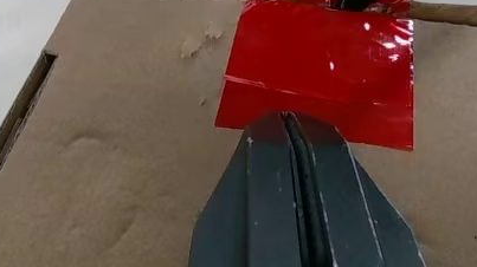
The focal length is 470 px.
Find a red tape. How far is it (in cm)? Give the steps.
Position in the image: (324, 67)
Opposite edges: (231, 52), (411, 74)
Span in the image = √((411 − 231)² + (74 − 52)²) = 181 px
Physical span ≈ 4.5 cm
Distance = focal length × physical span ÷ span in the image = 470 × 4.5 ÷ 181 = 11.7 cm
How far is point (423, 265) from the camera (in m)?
0.059
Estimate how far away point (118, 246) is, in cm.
9.2
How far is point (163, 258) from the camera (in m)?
0.090
